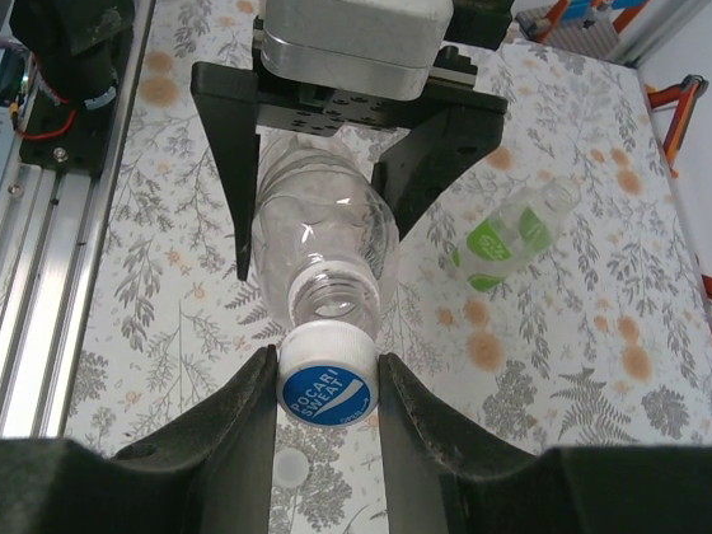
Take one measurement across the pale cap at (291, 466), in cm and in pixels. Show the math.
Physical span ≈ 3.3 cm
Opposite edges: (291, 448), (291, 488)
Apparent span = 488 - 448 = 40 px
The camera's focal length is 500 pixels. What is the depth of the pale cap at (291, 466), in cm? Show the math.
Distance = focal length * physical span / apparent span = 500 * 3.3 / 40 = 41.2 cm
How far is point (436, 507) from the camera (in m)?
0.068
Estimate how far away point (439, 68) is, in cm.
17.1
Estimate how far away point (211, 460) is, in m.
0.071
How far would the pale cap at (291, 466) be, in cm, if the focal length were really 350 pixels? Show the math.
Distance = focal length * physical span / apparent span = 350 * 3.3 / 40 = 28.9 cm
